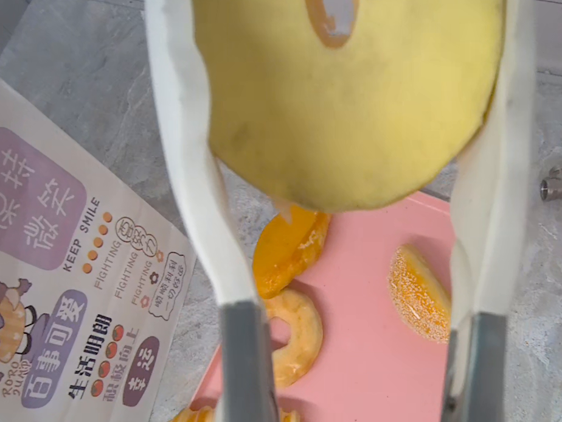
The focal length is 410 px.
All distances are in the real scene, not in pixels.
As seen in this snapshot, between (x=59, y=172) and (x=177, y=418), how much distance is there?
23.5 centimetres

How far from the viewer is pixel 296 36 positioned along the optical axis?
0.315 feet

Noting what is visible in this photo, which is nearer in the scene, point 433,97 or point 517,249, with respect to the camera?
point 517,249

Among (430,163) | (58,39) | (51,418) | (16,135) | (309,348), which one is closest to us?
(430,163)

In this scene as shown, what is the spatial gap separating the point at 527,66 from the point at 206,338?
464 mm

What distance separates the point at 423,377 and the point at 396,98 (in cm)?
37.8

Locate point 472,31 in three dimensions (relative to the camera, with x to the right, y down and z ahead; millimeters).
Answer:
(40, -34, 87)

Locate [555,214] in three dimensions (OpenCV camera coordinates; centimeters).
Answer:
(32.0, 0.2, 43.6)

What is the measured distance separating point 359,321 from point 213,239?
0.40m

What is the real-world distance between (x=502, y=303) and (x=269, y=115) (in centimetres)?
6.1

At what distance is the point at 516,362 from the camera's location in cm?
38.0

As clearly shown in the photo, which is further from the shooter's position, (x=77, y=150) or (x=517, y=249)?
(x=77, y=150)

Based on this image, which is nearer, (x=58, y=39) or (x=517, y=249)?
(x=517, y=249)

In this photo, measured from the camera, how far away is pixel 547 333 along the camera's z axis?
0.38 m

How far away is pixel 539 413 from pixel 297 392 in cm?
25.9

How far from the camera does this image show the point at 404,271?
39.7 centimetres

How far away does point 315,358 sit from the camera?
0.42 metres

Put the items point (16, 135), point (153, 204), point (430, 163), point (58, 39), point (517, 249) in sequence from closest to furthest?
point (517, 249) < point (430, 163) < point (16, 135) < point (153, 204) < point (58, 39)

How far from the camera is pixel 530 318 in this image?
39.4cm

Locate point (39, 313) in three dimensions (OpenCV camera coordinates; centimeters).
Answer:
(-18.2, 7.9, 35.2)

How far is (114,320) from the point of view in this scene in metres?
0.42

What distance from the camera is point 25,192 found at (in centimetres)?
34.4

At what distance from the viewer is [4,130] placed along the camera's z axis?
0.33m
